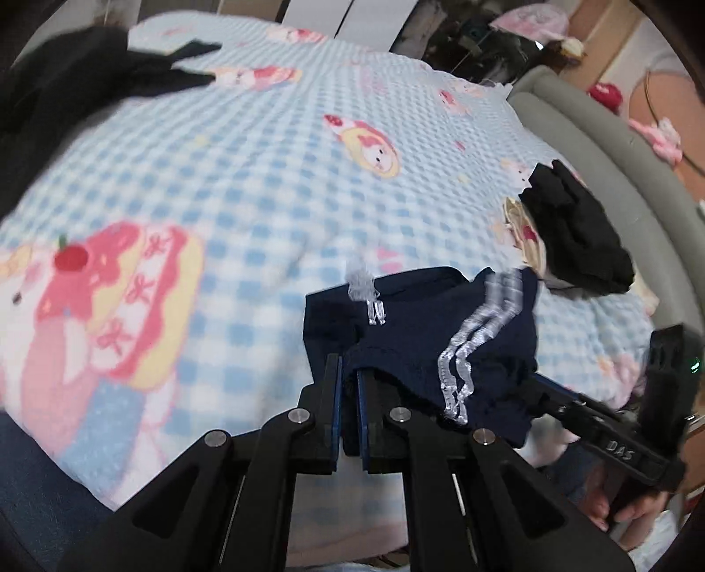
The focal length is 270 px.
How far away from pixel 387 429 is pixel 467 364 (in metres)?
0.092

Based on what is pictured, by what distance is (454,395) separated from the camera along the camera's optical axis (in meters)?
0.129

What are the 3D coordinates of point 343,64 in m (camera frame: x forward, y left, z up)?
(0.535, 0.006, 0.605)

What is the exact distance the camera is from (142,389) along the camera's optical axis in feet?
0.337

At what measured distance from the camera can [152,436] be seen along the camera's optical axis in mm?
92

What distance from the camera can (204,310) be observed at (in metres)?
0.147

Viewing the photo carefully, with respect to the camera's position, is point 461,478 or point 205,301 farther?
point 205,301

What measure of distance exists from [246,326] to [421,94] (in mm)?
728

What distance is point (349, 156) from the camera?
29.9 cm

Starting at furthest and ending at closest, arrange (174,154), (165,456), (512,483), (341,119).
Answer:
(341,119)
(174,154)
(165,456)
(512,483)

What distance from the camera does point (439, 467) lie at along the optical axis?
0.056 metres

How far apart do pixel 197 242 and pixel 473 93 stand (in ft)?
3.778

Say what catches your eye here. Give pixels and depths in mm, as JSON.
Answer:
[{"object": "blue-checked cartoon blanket", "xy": [247, 167], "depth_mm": 229}, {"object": "folded black garment", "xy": [573, 233], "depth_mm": 301}]

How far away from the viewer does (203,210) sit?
187 mm

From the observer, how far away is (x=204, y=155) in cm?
22.5

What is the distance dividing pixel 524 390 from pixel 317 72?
2.266 feet

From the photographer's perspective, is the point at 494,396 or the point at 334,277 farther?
the point at 334,277

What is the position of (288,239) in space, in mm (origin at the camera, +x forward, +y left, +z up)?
(199, 43, 40)
